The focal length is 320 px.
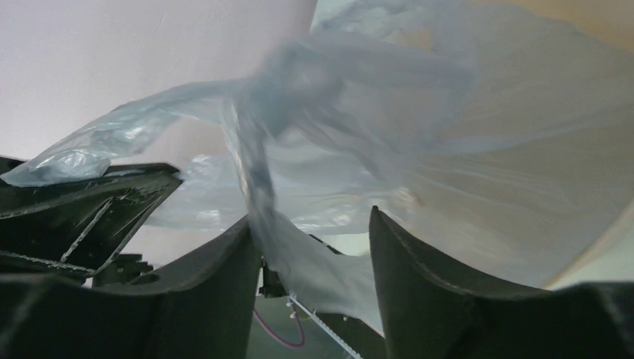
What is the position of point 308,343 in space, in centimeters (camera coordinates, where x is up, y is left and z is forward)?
(-35.1, 2.4, 68.7)

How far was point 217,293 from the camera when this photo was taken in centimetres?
8.1

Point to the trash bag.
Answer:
(351, 82)

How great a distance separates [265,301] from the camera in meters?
0.817

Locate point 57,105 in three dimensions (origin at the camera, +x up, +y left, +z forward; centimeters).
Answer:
(14.2, 50.0, 60.8)

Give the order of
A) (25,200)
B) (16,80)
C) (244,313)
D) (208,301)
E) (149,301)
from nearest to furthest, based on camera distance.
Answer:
1. (149,301)
2. (208,301)
3. (244,313)
4. (25,200)
5. (16,80)

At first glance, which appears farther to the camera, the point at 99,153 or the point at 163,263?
the point at 163,263

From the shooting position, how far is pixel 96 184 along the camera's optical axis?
17.6 cm

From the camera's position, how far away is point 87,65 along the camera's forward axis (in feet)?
2.041

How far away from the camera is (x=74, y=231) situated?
0.183 m

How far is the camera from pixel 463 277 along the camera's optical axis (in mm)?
76

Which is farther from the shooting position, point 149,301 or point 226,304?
point 226,304

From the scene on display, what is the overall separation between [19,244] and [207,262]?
15.4 centimetres

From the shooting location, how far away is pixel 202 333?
0.071 meters

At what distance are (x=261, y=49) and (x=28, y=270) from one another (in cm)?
76.8

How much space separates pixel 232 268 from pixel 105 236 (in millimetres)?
146

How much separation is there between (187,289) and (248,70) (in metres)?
0.841

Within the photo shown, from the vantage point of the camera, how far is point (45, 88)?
0.591m
